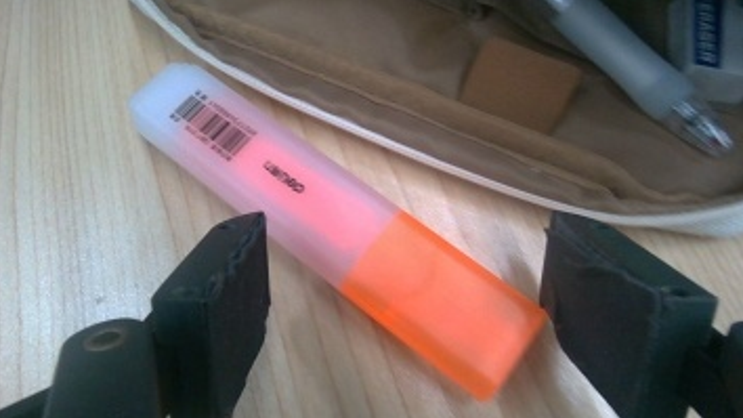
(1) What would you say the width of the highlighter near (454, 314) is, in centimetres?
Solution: About 2.4 cm.
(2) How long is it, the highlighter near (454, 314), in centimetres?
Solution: About 11.8 cm.
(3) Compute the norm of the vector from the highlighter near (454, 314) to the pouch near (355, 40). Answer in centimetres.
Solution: About 8.8 cm.
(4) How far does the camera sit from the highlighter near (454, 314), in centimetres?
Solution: About 9.8 cm.
